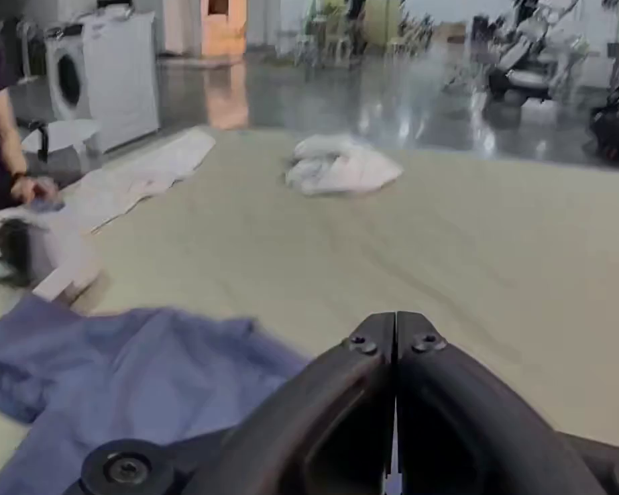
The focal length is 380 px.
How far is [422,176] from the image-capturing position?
80.9cm

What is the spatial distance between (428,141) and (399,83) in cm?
223.6

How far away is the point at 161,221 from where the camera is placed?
0.666 m

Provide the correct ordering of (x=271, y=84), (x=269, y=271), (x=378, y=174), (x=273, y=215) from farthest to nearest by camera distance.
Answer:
(x=271, y=84)
(x=378, y=174)
(x=273, y=215)
(x=269, y=271)

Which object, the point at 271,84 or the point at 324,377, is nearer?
the point at 324,377

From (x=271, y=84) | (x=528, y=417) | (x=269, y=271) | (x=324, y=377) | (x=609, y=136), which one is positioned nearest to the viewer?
(x=528, y=417)

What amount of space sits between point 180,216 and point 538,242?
631 millimetres

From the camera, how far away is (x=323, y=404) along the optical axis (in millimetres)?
79

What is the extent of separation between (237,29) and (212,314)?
7.202 meters

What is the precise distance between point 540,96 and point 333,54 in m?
3.527

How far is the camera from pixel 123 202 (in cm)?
71.2

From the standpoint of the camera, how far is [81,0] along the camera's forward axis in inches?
194.23

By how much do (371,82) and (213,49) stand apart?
370.4cm

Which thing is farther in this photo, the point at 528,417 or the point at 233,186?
the point at 233,186

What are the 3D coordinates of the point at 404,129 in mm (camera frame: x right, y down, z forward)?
(732, -907, 2779)

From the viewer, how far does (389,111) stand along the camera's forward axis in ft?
10.799

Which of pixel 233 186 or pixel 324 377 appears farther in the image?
pixel 233 186

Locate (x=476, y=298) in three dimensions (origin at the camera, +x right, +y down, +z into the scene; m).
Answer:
(0.215, 0.075, 0.472)

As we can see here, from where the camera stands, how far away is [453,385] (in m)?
0.079

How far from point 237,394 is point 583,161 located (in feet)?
8.791

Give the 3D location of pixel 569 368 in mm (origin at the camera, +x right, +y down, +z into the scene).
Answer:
(276, 155, 351)

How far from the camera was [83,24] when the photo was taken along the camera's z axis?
174.1 centimetres

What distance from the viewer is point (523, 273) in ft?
1.651
